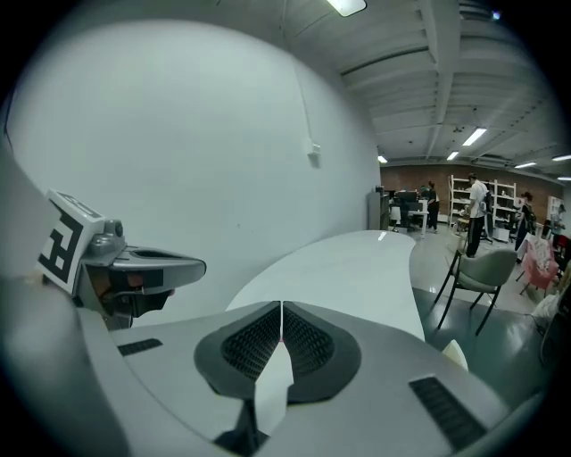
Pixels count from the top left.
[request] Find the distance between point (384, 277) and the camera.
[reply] 41.1cm
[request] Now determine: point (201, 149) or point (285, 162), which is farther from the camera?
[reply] point (285, 162)
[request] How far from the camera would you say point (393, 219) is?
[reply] 163.8cm
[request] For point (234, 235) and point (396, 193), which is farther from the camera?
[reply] point (396, 193)
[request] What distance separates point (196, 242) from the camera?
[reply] 42.8cm
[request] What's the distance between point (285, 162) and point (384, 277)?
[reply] 66.1cm
